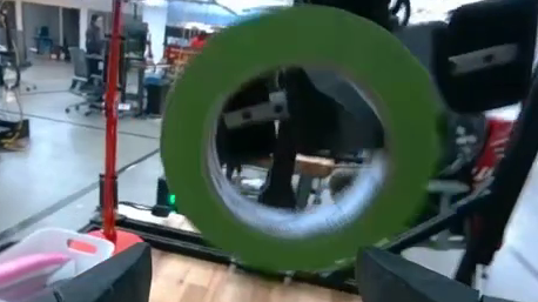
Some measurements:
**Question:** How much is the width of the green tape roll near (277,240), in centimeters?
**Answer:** My estimate is 11.5 centimeters.

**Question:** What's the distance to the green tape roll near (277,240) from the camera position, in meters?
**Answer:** The camera is 0.176 meters from the green tape roll near (277,240).

